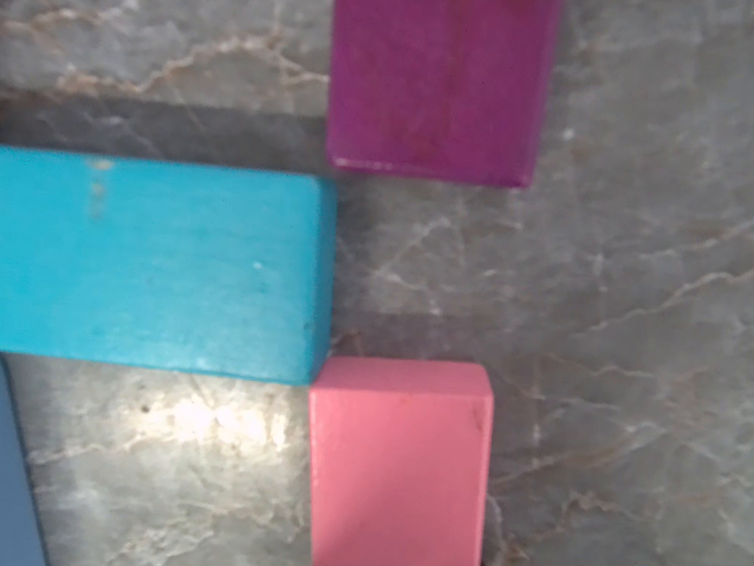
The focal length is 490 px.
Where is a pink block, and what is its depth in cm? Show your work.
Location: (399, 416)
Edges: (312, 527), (481, 539)
Span in the image = √((481 − 312)² + (539 − 527)²) = 169 px
Real span ≈ 2.8 cm
Depth = focal length × real span / span in the image = 490 × 2.8 / 169 = 8.1 cm
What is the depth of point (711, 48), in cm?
7.3
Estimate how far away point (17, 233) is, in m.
0.07
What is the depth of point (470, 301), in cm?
8.5
